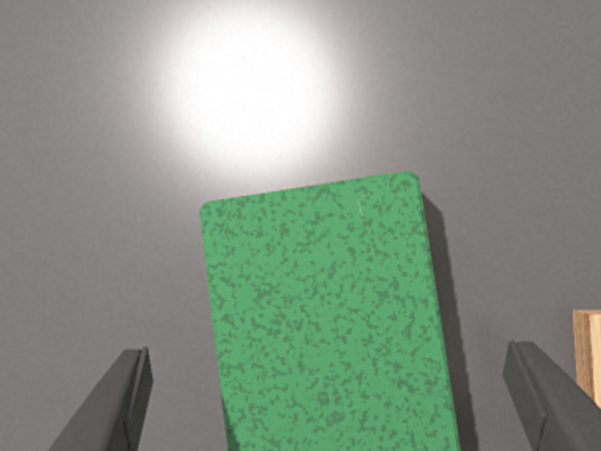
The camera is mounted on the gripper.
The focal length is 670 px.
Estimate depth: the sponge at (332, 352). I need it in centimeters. 19.6 cm.
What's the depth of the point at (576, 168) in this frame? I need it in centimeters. 21.5 cm.
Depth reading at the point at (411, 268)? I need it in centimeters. 19.4 cm.
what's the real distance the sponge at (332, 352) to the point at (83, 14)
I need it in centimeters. 15.4 cm.
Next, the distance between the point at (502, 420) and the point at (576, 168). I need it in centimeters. 8.3 cm.
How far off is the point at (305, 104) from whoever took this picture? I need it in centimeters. 23.0 cm.
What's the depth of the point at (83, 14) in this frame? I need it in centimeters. 24.5 cm.
